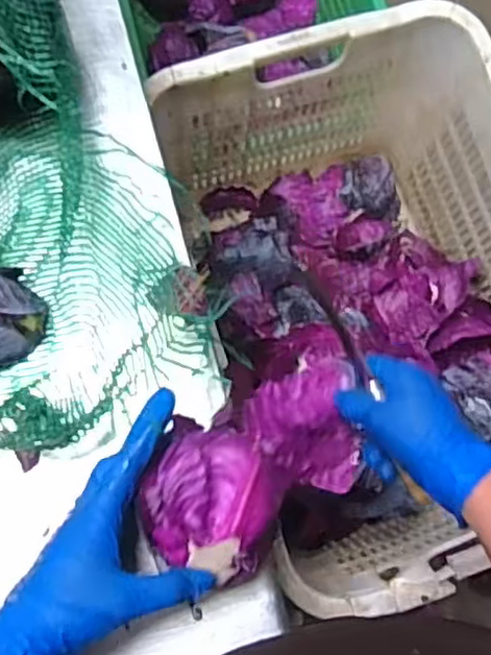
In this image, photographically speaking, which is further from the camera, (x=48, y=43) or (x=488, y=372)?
(x=488, y=372)

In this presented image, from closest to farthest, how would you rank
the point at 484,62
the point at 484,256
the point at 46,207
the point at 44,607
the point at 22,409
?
1. the point at 44,607
2. the point at 22,409
3. the point at 46,207
4. the point at 484,62
5. the point at 484,256

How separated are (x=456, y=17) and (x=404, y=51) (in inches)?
3.80

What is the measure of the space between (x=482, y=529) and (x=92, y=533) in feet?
0.802

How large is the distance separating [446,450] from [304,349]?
42.1 cm

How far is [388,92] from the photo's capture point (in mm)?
1003

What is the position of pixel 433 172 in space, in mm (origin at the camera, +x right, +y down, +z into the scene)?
(259, -213, 985)

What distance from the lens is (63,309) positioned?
52.3 centimetres

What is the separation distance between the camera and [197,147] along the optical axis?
3.072 feet

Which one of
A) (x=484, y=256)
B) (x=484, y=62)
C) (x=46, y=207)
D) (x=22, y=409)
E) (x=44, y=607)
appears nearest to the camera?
(x=44, y=607)

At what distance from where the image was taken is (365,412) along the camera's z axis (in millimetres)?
504

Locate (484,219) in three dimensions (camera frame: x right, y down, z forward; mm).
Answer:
(302, -136, 899)

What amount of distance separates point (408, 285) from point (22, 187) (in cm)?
54.4

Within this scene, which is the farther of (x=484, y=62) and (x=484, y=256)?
(x=484, y=256)

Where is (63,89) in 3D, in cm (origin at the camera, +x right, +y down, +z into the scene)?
(-12.5, -16.3, 49.3)

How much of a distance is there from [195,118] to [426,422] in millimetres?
527

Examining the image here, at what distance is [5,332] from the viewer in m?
0.502

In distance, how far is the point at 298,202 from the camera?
105.1 centimetres

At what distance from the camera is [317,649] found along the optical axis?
0.311 meters

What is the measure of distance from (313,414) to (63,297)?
206mm

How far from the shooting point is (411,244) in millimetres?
1018

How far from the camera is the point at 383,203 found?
106.4 centimetres

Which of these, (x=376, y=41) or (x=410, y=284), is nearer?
(x=376, y=41)
